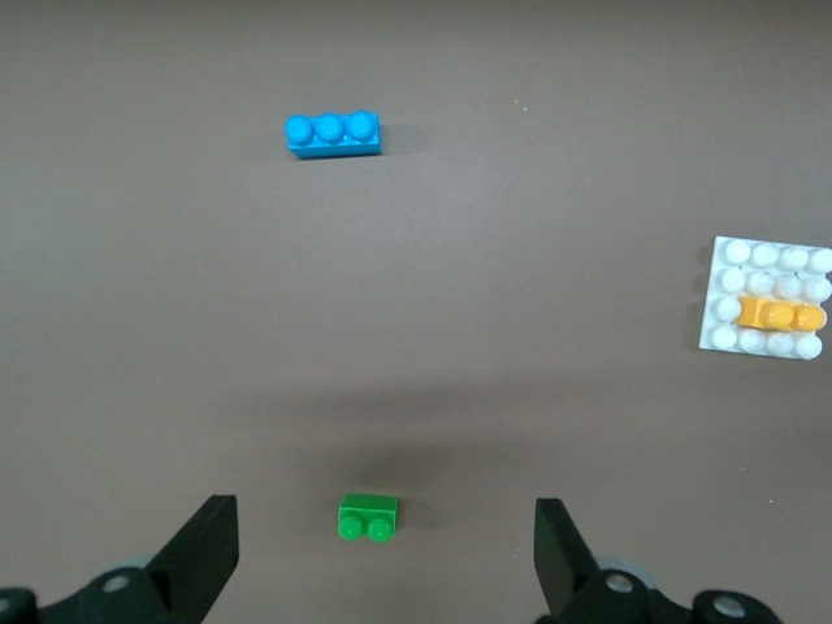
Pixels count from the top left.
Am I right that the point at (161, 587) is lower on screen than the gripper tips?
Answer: Yes.
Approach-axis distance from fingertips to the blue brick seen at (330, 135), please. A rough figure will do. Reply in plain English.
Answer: Along the tool axis, the blue brick seen at (330, 135) sits beyond the tool tip by 0.36 metres.
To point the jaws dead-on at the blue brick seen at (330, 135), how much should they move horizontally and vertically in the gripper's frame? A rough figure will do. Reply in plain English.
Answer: The sideways and vertical offset from the gripper's axis to the blue brick seen at (330, 135) is 0.08 metres left and 0.21 metres up.
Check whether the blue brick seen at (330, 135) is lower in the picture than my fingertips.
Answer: No.
